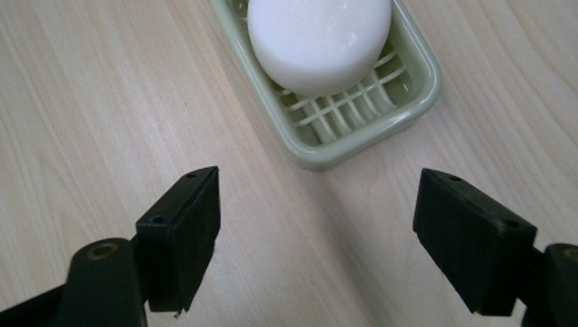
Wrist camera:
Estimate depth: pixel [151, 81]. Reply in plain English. That's 18.9 centimeters.
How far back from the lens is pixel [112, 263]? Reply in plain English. 5.9 centimeters from the camera.
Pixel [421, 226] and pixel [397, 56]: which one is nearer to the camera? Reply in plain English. Pixel [421, 226].
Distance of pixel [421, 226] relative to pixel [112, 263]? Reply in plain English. I'd say 8.6 centimeters.
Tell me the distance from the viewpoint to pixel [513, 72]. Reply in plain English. I'd estimate 17.0 centimeters.
